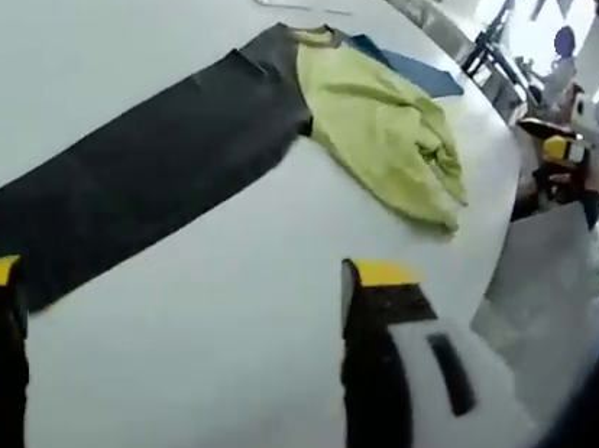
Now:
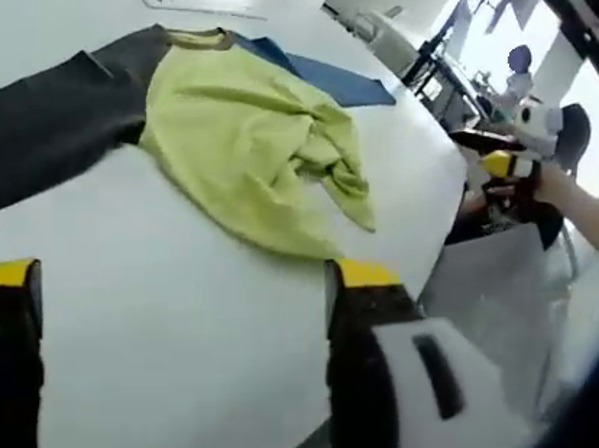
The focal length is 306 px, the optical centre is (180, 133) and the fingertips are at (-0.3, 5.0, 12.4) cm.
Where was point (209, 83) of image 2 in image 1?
[339, 79]
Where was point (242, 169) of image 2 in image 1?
[385, 156]
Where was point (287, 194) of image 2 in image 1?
[421, 174]
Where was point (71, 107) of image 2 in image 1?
[248, 103]
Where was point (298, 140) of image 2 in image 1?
[415, 130]
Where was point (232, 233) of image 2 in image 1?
[391, 208]
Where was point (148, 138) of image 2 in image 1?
[317, 130]
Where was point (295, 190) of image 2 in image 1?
[425, 170]
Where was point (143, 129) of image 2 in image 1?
[313, 123]
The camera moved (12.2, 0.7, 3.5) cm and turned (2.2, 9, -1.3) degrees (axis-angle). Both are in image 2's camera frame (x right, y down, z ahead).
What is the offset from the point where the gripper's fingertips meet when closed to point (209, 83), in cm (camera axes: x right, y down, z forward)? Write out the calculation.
Same point in image 1: (339, 79)
Lens distortion: too large to triangulate
Depth ≈ 35.9 cm
Right of the camera ≈ 3.3 cm
Down from the camera ≈ -6.1 cm
Offset = (right, down, depth) - fingertips = (3.3, -6.1, 35.9) - (-0.3, 5.0, 12.4) = (3.6, -11.1, 23.5) cm
Between the fingers? no
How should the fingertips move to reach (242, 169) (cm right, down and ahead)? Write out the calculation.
Same point in image 1: (385, 156)
Lens distortion: too large to triangulate
Depth ≈ 27.8 cm
Right of the camera = (x - centre x) · depth / focal length = (242 - 180) · 27.8 / 306 = 5.6 cm
Down from the camera = (y - centre y) · depth / focal length = (169 - 133) · 27.8 / 306 = 3.3 cm
Offset = (right, down, depth) - fingertips = (5.6, 3.3, 27.8) - (-0.3, 5.0, 12.4) = (5.9, -1.7, 15.4) cm
Between the fingers? no
